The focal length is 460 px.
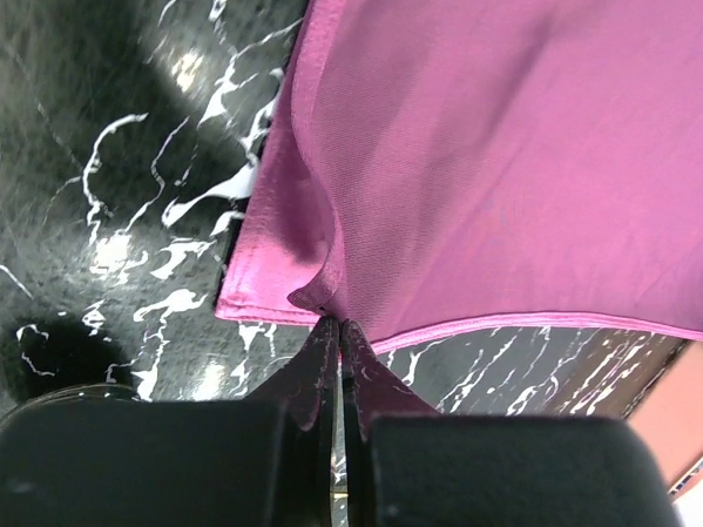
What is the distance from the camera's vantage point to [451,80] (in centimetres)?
16.0

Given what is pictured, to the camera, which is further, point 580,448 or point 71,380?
point 71,380

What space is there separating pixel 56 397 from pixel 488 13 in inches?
7.22

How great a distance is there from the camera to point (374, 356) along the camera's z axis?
108 millimetres

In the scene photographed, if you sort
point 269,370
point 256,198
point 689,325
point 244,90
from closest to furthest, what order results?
point 244,90 → point 256,198 → point 269,370 → point 689,325

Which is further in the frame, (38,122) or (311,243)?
(311,243)

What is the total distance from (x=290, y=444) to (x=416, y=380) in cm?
23.5

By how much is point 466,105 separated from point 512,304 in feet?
0.44

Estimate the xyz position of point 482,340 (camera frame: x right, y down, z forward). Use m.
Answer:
(0.081, 0.048, 0.280)

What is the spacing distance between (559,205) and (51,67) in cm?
21.7

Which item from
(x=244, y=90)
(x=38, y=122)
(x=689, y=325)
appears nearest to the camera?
(x=38, y=122)

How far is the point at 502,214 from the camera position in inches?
8.38

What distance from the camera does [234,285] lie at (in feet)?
0.54

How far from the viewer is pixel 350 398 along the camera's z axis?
0.08 metres

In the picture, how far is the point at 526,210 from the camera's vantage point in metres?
0.22

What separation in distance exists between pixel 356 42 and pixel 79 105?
78mm

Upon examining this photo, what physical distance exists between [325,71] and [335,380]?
0.09 meters

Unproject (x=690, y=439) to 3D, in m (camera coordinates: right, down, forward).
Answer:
(0.386, 0.201, 0.515)

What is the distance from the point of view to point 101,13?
10.4 cm

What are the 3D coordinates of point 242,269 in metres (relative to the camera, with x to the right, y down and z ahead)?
(-0.039, 0.002, 0.162)

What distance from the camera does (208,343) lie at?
0.572 ft

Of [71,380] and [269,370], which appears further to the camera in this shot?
[269,370]

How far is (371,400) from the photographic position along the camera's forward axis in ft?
0.27
